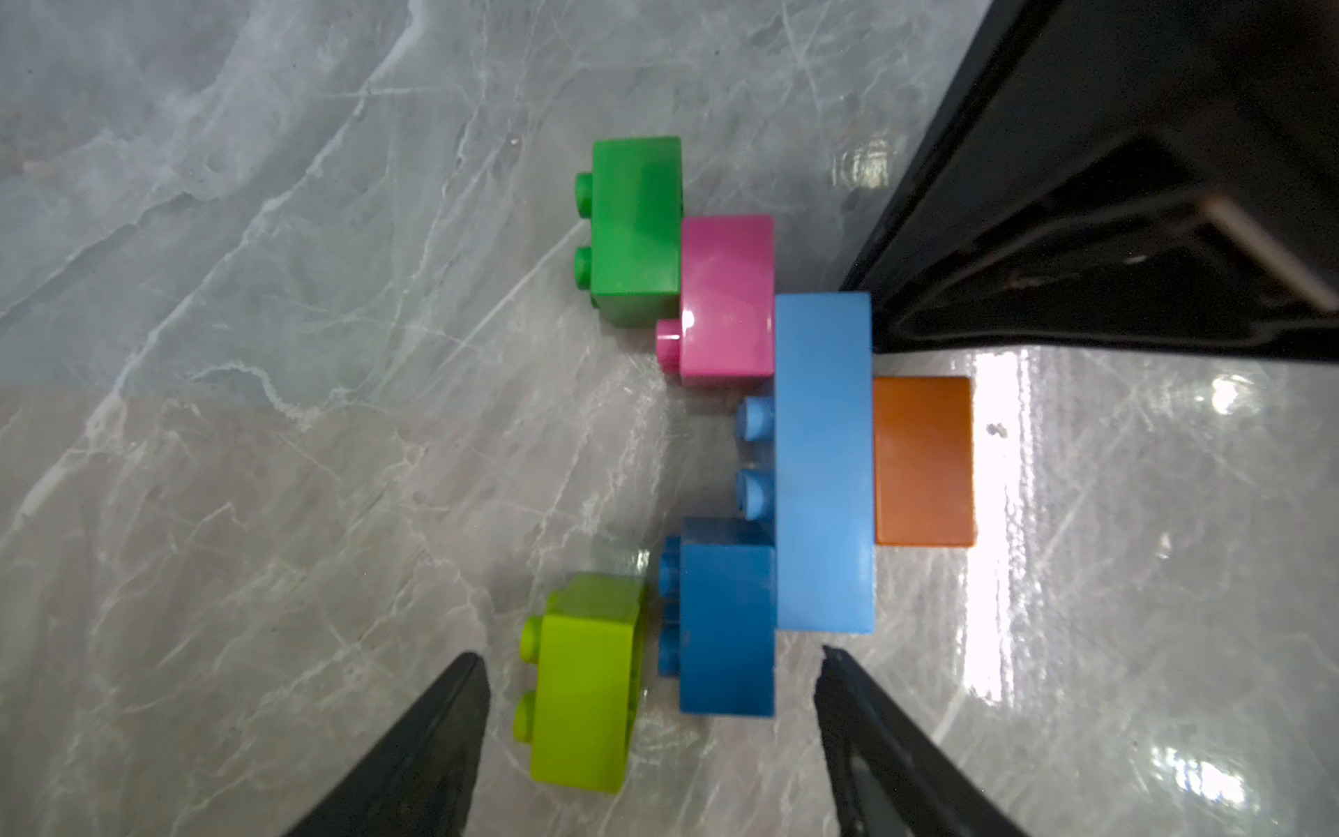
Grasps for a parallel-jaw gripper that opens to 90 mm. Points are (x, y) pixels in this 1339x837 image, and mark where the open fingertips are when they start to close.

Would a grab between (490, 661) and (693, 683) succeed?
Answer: No

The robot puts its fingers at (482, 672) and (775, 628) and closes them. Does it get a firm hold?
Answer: No

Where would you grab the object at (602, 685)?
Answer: [[508, 538], [635, 810]]

